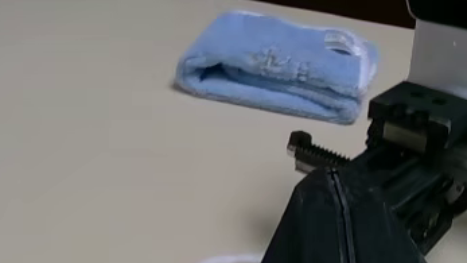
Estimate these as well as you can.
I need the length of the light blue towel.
0.16 metres.
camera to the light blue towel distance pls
0.46 metres.
